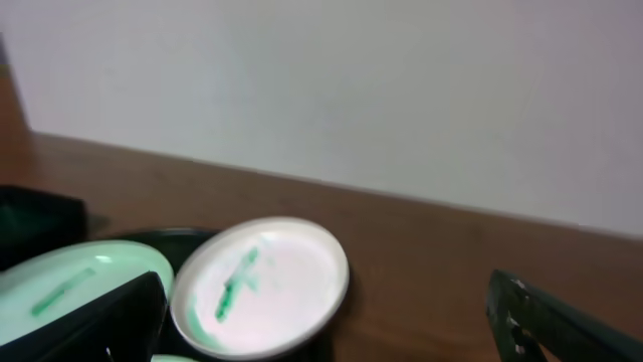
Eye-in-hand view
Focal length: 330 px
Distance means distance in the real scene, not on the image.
The straight-line distance between the spot at pixel column 323, row 53 and the spot at pixel column 264, row 297 is 40.8 cm.
The distance separating the spot at pixel column 513, row 139 and the spot at pixel column 315, row 121 is roughly 33.7 cm.
Going straight from the spot at pixel column 188, row 331 to the spot at pixel column 79, row 45 covers 71.5 cm.
Checking the spot at pixel column 264, row 297 against the spot at pixel column 513, row 139, the one with less depth is the spot at pixel column 264, row 297.
